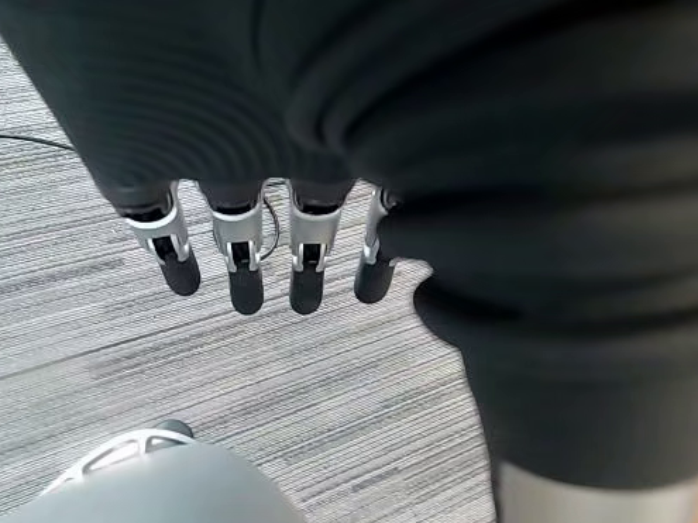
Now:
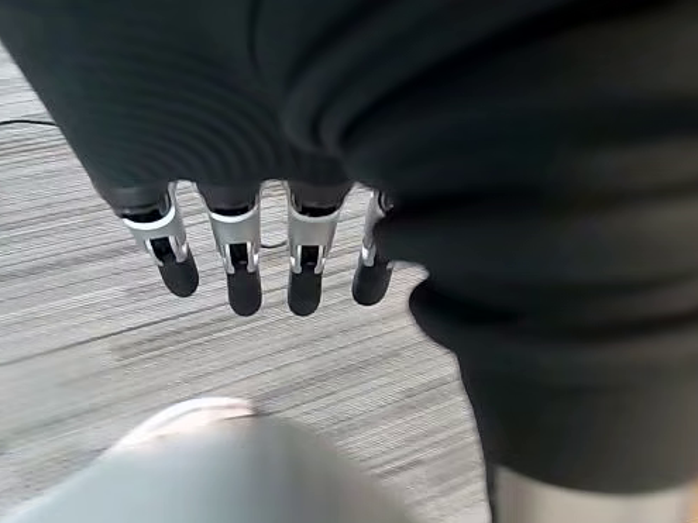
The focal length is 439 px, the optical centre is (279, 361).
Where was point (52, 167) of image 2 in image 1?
[26, 182]
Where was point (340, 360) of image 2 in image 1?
[319, 374]
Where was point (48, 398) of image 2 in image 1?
[24, 419]
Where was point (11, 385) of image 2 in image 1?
out of view
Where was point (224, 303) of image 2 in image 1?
[207, 317]
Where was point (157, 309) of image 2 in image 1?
[135, 326]
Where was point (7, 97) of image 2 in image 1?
out of view
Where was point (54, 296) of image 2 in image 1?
[28, 315]
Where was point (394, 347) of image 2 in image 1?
[371, 360]
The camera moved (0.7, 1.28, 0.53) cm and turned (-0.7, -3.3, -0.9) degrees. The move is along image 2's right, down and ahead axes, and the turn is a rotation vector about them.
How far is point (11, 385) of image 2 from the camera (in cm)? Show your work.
Same point in image 1: out of view, so can't triangulate
Depth by eye ≈ 51.3 cm
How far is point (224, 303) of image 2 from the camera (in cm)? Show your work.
Same point in image 1: (207, 317)
Lens distortion: small
Corrected for the turn = (207, 317) rotated by (0.7, 3.3, 0.9) degrees = (233, 311)
Disparity in x = 233 - 224 = 9 px, too small to triangulate
Depth by eye ≈ 58.4 cm
